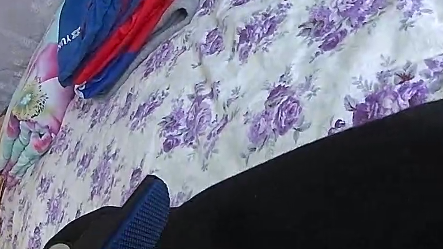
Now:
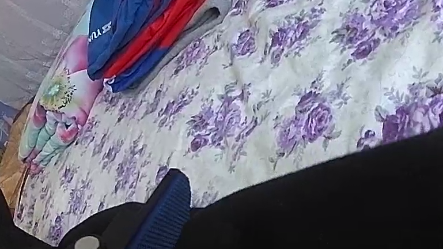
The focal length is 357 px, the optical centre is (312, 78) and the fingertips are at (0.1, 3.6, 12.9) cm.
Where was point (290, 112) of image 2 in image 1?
[260, 107]
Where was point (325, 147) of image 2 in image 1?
[295, 138]
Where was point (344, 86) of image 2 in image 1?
[312, 78]
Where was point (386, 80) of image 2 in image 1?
[354, 70]
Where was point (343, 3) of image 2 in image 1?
out of view
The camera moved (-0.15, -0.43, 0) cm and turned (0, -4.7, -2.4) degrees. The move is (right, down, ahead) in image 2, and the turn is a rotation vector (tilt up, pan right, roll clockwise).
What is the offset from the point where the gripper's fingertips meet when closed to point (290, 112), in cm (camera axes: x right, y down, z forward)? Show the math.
Match in image 1: (260, 107)
Lens distortion: small
Corrected for the turn = (260, 107) rotated by (0, 4.7, 2.4) degrees = (288, 105)
Disparity in y = 105 − 112 = -7 px, too small to triangulate
Depth ≈ 23.4 cm
Right of the camera = (x − centre x) × depth ÷ focal length = (290 − 312) × 23.4 ÷ 357 = -1.4 cm
Down from the camera = (y − centre y) × depth ÷ focal length = (112 − 78) × 23.4 ÷ 357 = 2.2 cm
Offset = (right, down, depth) − fingertips = (-1.4, 2.2, 23.4) − (0.1, 3.6, 12.9) = (-1.5, -1.4, 10.5) cm
Between the fingers? no
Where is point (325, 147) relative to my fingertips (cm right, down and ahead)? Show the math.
Match in image 1: (295, 138)
Lens distortion: small
Corrected for the turn = (295, 138) rotated by (0, 4.7, 2.4) degrees = (322, 138)
Disparity in y = 138 − 147 = -9 px, too small to triangulate
Depth ≈ 19.3 cm
Right of the camera = (x − centre x) × depth ÷ focal length = (325 − 312) × 19.3 ÷ 357 = 0.7 cm
Down from the camera = (y − centre y) × depth ÷ focal length = (147 − 78) × 19.3 ÷ 357 = 3.7 cm
Offset = (right, down, depth) − fingertips = (0.7, 3.7, 19.3) − (0.1, 3.6, 12.9) = (0.6, 0.1, 6.4) cm
Between the fingers? no
